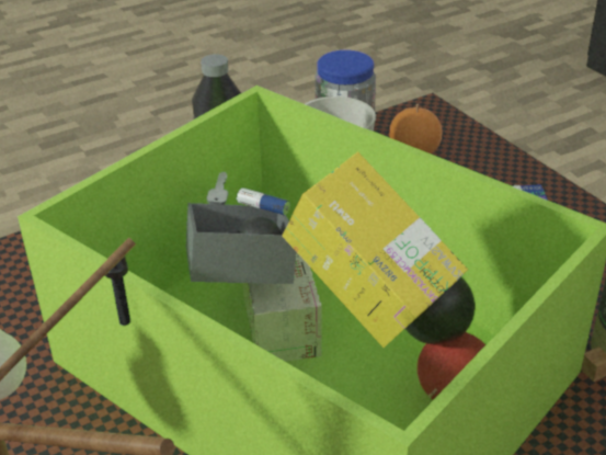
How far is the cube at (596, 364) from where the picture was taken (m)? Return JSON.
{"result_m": 0.846}

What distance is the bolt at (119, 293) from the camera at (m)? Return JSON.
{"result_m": 0.584}

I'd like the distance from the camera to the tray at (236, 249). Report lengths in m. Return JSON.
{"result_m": 0.799}

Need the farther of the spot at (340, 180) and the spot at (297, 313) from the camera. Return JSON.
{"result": "spot at (297, 313)"}

